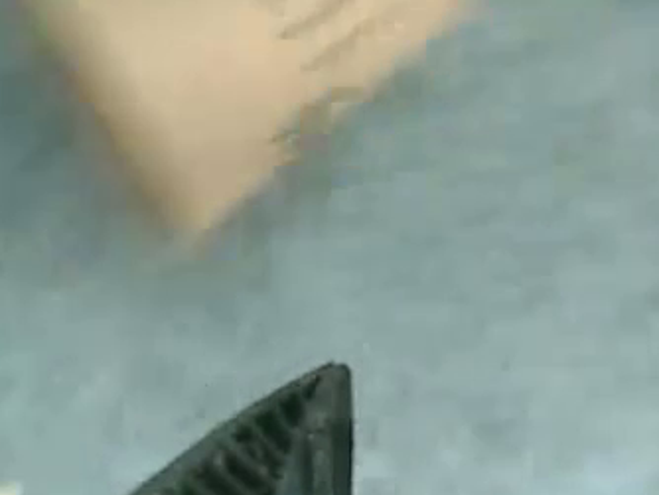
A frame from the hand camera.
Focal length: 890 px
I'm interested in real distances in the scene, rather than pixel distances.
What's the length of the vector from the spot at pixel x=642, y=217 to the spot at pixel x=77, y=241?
About 16.3 cm
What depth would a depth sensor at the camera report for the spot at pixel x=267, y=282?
About 25.3 cm
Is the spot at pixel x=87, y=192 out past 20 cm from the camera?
Yes
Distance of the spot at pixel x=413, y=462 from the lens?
About 24.8 cm
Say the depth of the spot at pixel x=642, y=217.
About 26.1 cm
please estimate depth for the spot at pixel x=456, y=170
About 25.9 cm
